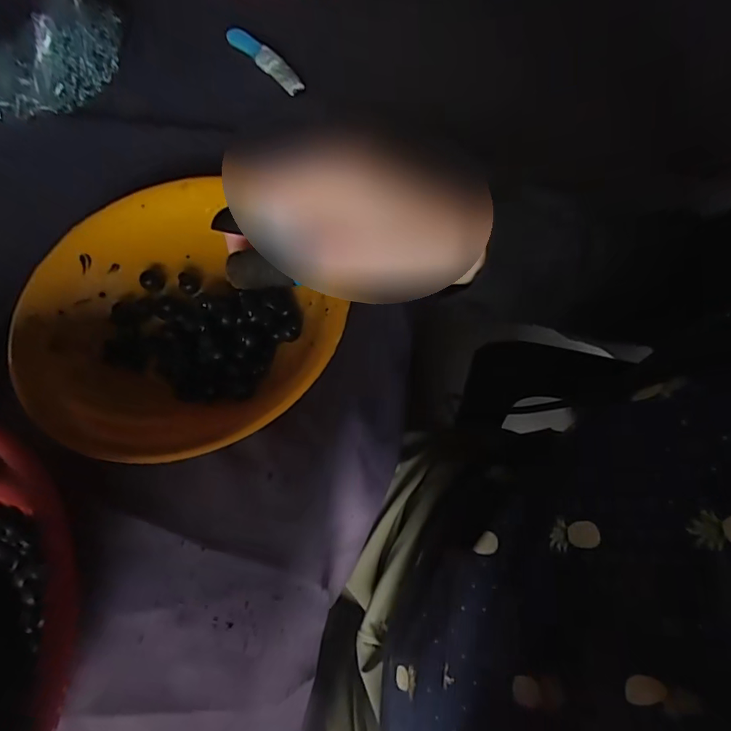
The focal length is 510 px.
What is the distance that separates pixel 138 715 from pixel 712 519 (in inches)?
12.01

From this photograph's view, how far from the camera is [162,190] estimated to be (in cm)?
42.8

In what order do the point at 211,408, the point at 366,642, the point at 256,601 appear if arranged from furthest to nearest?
1. the point at 366,642
2. the point at 211,408
3. the point at 256,601

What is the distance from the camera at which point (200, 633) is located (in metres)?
0.301

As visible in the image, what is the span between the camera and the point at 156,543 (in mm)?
326

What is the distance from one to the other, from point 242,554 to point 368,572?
136mm

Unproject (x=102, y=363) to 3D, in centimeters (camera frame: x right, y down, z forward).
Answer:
(-19.3, -0.1, 37.5)

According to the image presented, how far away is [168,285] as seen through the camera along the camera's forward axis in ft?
1.359

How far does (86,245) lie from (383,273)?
293mm

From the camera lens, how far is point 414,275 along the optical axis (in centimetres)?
24.5

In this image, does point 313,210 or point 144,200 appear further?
point 144,200

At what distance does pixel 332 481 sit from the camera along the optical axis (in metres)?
0.368

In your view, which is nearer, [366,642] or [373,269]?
[373,269]

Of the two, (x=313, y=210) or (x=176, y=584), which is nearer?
(x=313, y=210)

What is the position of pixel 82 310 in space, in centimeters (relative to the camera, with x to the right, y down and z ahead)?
(-22.2, -4.3, 40.1)

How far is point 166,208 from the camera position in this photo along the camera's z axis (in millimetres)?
430

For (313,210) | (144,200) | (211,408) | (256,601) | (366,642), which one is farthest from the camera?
(144,200)

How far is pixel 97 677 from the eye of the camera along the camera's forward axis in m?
0.293

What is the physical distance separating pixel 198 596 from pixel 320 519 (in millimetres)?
90

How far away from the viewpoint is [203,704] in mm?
284

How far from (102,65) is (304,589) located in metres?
0.610

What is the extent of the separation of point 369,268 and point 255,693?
24.5 cm

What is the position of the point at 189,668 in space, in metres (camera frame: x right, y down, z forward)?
(-0.101, 0.173, 0.293)
